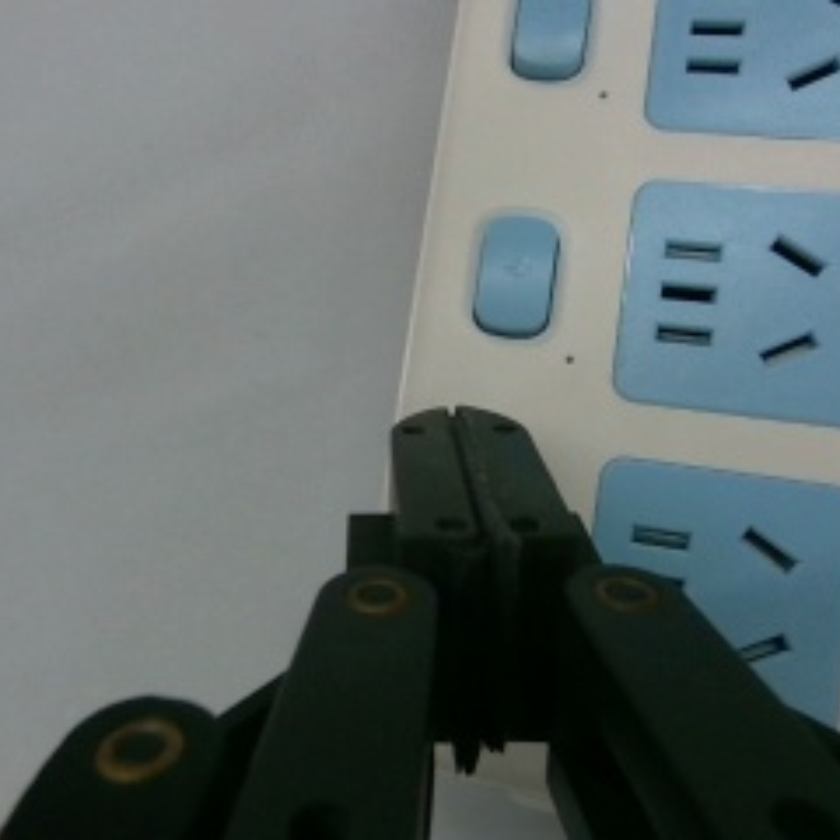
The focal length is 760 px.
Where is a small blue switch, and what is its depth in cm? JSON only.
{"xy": [516, 274], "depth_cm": 11.4}
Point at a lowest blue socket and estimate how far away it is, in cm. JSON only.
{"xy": [729, 568], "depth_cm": 10.5}
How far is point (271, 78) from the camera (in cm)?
16.3
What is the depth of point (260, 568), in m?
0.15
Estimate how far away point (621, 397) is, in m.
0.11
